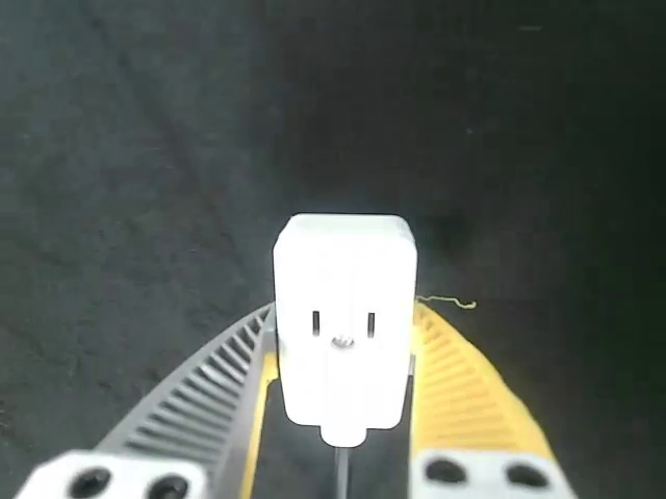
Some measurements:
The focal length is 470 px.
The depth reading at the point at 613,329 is 16 cm.
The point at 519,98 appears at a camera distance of 15 cm.
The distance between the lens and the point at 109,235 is 18 cm.
